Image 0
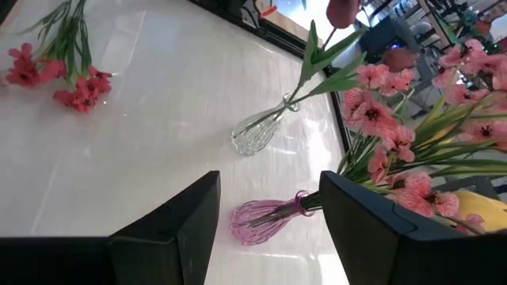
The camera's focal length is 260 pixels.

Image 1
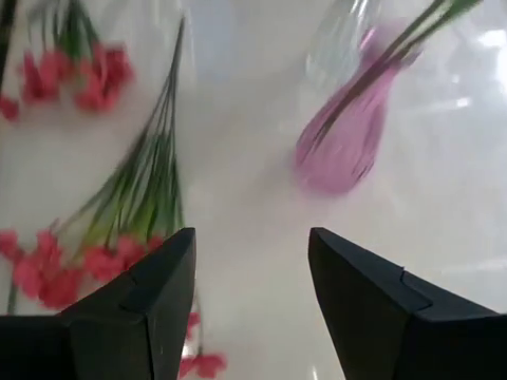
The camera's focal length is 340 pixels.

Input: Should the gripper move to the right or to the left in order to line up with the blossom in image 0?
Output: Right
